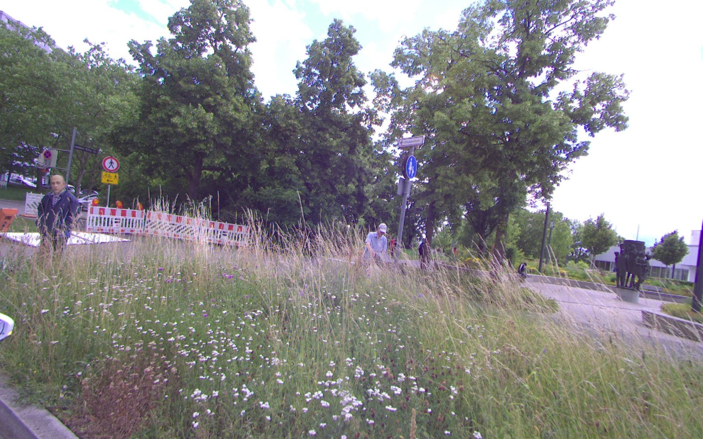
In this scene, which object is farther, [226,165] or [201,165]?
[201,165]

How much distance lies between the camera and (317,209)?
58.7ft

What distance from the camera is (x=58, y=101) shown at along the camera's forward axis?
2852cm

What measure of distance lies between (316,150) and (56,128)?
2726 cm

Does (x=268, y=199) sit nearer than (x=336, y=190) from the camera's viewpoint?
Yes

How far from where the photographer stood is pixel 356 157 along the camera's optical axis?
1828 centimetres

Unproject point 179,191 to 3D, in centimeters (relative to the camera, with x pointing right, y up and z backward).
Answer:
(-881, 185, -1836)

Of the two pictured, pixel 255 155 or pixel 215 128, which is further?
pixel 255 155

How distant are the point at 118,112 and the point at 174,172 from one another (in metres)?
3.76

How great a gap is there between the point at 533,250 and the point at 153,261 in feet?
258

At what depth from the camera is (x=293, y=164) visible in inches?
673

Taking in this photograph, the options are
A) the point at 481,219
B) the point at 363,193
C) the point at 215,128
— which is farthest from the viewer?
the point at 481,219

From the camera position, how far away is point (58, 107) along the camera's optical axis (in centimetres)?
2851

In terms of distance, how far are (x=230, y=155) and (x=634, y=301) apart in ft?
75.3

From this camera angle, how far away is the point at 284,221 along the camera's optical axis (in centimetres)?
1669

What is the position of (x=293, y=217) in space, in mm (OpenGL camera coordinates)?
(-2772, 527, -16902)

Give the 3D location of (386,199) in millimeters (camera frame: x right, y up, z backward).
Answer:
(3941, 3400, -43159)

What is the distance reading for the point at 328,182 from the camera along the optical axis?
62.2 feet

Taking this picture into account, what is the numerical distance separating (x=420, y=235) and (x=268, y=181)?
33.7 meters

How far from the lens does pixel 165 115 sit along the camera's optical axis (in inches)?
615

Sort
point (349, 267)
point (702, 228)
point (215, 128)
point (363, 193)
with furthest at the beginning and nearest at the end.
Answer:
point (363, 193) > point (215, 128) > point (702, 228) > point (349, 267)

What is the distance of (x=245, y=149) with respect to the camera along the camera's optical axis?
1702 cm

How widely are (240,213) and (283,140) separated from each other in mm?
4054
